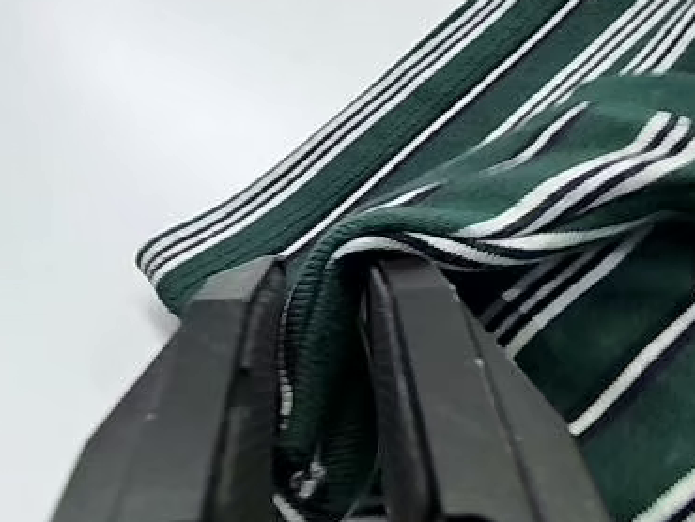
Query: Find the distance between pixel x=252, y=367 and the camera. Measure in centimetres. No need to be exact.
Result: 7
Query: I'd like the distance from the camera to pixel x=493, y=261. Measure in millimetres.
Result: 95
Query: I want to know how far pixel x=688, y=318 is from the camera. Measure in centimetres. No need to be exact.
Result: 13
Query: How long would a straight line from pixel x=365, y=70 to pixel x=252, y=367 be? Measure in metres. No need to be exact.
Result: 0.17
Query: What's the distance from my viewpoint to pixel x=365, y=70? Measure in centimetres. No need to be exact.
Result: 21
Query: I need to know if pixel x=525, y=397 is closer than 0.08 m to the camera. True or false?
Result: true
